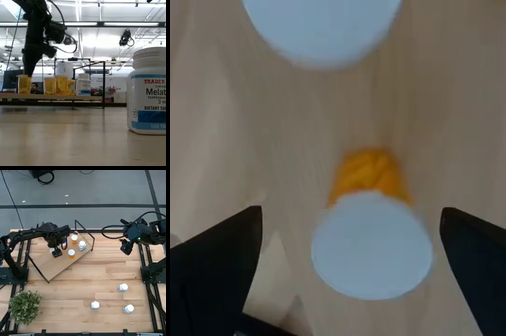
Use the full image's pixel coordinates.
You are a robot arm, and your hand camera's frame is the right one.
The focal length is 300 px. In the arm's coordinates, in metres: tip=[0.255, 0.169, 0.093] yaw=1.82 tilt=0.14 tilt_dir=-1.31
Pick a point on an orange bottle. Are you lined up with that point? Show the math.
Orange bottle: at (371, 237)
Spot straight below the gripper: (358, 223)
Gap right in the image ≈ 0.004 m
Gap up in the image ≈ -0.003 m
Image right, in the arm's axes = (cos(yaw), sin(yaw)) = (cos(1.82), sin(1.82)) = (-0.247, 0.969)
Image up, in the arm's axes = (-sin(yaw), cos(yaw)) = (-0.969, -0.247)
Move = gap right * image right + gap up * image up = 0.004 * (-0.247, 0.969) + (-0.003) * (-0.969, -0.247) = (0.002, 0.005) m
Goal = tip + move = (0.255, 0.169) + (0.002, 0.005) = (0.257, 0.174) m
Length of the move = sqrt(0.002^2 + 0.005^2) = 0.005 m
Lined up (within 0.02 m)? 0.005 < 0.02, so yes
